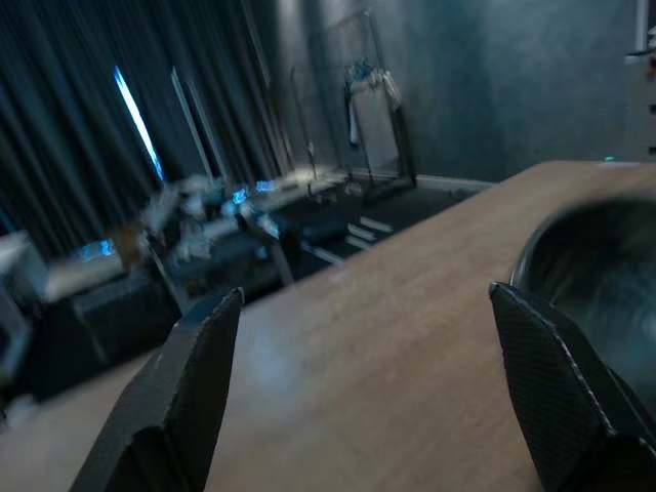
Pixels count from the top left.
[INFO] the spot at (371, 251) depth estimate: 0.593 m
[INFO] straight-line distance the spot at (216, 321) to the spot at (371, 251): 0.512 m
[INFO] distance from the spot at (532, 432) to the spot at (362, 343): 0.319 m
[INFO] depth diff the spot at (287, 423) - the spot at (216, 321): 0.240 m
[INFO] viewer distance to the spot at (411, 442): 0.283 m
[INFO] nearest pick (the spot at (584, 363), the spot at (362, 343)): the spot at (584, 363)
